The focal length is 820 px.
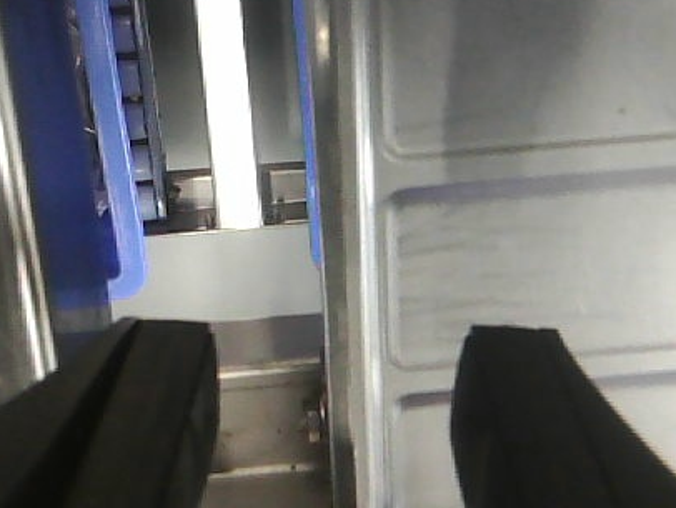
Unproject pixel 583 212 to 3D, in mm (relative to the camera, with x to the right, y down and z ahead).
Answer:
(47, -8, 159)

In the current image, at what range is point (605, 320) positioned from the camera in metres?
0.167

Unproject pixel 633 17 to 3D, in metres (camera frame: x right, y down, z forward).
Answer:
(0.051, -0.041, 0.144)

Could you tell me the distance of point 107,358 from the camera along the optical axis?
0.336 ft

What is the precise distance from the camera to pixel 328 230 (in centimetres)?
15.3

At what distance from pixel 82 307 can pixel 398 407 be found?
0.217 ft

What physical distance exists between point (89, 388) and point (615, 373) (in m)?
0.114

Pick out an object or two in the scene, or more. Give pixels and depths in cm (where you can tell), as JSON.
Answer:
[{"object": "small screw", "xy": [312, 418]}, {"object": "tray", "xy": [610, 175], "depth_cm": 15.6}]

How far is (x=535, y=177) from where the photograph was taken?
0.509 ft

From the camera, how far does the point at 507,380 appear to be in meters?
0.102

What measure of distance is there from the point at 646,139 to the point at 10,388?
0.123 metres

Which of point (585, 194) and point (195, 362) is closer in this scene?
point (195, 362)

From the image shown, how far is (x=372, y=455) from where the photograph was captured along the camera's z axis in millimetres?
168

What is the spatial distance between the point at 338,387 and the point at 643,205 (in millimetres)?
68

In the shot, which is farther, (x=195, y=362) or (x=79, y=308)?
(x=79, y=308)

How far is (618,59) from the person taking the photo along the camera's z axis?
147mm

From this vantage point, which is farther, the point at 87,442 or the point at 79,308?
the point at 79,308

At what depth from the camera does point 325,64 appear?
0.140m
